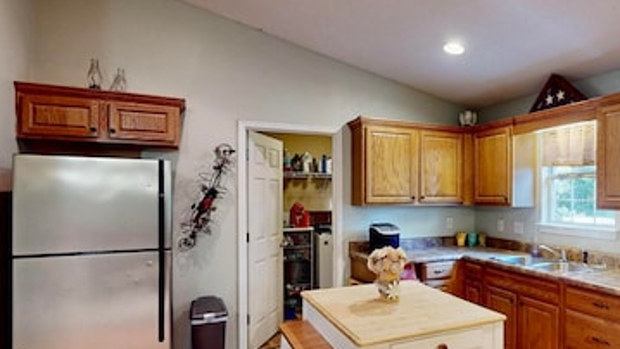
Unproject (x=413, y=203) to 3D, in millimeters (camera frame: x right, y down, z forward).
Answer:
(1036, 281, 3953)

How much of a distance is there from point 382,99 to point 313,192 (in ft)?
7.00

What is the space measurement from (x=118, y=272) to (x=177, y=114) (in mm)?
1210

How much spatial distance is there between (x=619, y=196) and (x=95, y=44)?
4073 millimetres

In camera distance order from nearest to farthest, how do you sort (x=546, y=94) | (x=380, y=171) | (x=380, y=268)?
(x=380, y=268), (x=546, y=94), (x=380, y=171)

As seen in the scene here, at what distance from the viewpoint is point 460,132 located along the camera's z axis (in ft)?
13.5

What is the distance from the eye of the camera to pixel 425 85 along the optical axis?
4210 millimetres

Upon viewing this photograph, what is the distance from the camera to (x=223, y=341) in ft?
11.0

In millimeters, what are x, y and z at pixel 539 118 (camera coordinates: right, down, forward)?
(1956, -483, 3243)

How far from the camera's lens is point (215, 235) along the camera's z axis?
3.85m

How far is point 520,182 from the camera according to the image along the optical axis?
11.7 ft

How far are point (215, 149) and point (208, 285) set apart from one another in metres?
1.17

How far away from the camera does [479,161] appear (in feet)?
13.1

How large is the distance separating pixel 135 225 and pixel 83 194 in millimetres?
330

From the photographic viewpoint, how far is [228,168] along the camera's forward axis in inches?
153

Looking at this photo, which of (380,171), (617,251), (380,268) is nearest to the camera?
(380,268)

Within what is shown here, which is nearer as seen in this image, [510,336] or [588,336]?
[588,336]

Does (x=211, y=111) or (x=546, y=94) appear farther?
(x=211, y=111)

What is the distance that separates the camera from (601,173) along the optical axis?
8.68 ft

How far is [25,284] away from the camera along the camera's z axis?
2795mm

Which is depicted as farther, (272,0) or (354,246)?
(354,246)

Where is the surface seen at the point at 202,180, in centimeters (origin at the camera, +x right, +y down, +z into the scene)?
(-85, 6, 384)

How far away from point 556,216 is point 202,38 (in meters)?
3.50
